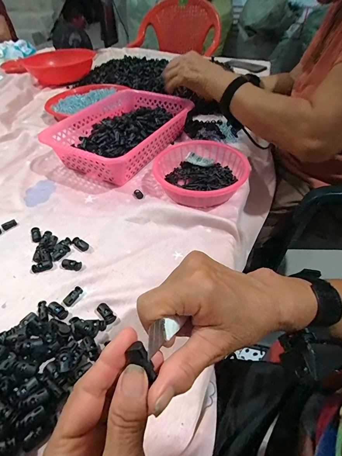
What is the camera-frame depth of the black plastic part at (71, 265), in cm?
39.9
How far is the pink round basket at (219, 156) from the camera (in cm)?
51.8
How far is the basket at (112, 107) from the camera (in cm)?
61.1
